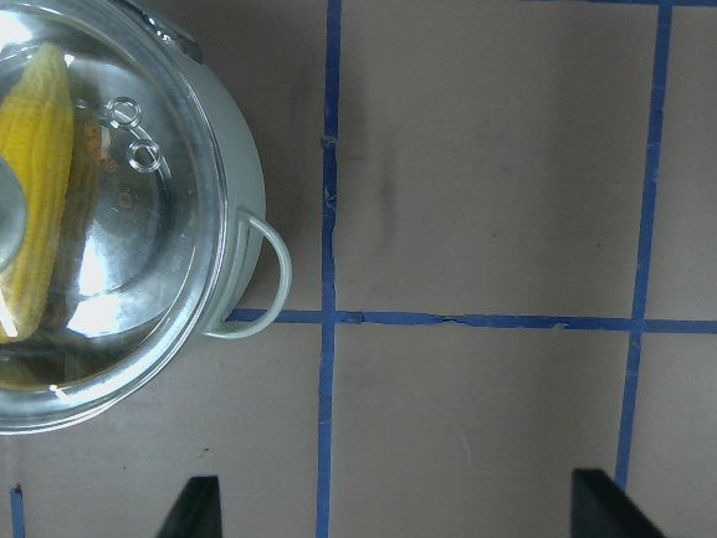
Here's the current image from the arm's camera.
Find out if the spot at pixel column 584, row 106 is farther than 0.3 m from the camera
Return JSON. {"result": true}
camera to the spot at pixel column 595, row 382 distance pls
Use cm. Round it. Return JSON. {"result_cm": 44}
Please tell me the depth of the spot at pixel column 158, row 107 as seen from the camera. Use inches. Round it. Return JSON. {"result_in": 14}
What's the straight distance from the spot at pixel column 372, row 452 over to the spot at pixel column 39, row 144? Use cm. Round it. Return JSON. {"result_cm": 32}
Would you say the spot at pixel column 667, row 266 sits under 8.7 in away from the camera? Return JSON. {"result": false}
